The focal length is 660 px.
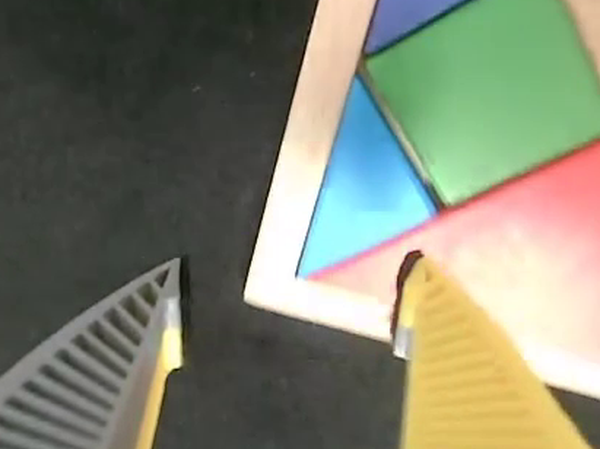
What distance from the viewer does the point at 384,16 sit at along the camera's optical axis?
0.408 ft

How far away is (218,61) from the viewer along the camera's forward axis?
13.7cm

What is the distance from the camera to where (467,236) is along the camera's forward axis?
0.145 metres

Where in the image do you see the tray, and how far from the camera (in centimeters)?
(314, 129), 13.7 centimeters

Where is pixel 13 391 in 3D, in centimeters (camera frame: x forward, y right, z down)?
(8.9, -3.9, 2.3)

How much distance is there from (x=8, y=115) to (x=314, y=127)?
2.78 inches

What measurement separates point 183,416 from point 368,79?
0.343ft

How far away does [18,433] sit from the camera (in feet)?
0.271

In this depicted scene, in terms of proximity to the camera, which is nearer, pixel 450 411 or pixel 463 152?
pixel 450 411

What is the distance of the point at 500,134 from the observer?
0.134 metres

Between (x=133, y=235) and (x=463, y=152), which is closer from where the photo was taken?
(x=463, y=152)

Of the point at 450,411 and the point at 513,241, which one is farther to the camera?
the point at 513,241

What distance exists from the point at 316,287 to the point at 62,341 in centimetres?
6.8

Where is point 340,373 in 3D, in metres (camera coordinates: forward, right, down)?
(0.170, 0.010, 0.037)

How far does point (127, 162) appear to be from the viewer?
5.86 inches

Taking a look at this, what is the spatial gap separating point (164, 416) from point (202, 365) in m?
0.021

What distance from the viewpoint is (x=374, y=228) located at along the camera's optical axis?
5.74 inches

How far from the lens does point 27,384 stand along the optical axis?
0.090 m
